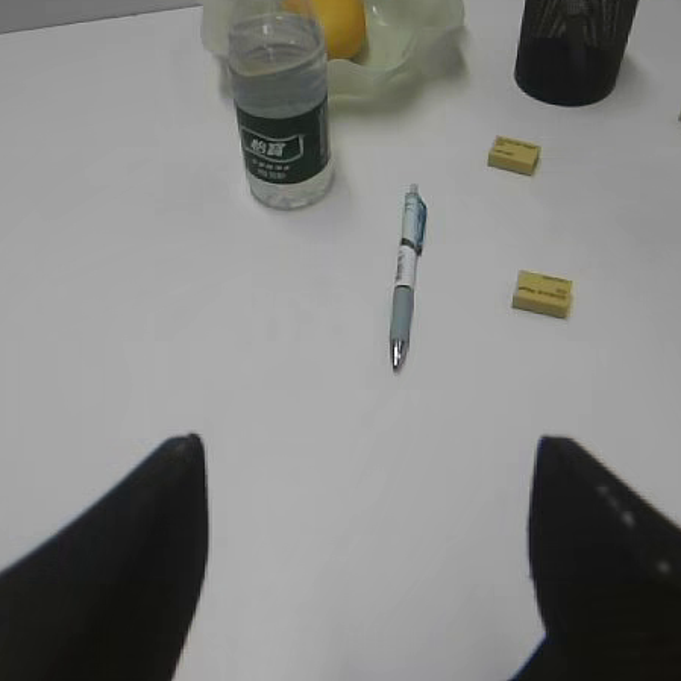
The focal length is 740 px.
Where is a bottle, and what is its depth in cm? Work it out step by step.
Position in the image: (276, 40)
Edges: (230, 83), (324, 78)
Size in the image = √((324 - 230)² + (83 - 78)²) = 94 px
Physical size ≈ 5.5 cm
Distance from the camera = focal length · physical size / size in the image = 740 · 5.5 / 94 = 43.3 cm
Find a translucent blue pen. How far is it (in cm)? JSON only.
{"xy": [414, 210], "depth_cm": 48.9}
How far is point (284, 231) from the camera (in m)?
0.493
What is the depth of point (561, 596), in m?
0.103
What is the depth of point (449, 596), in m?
0.341
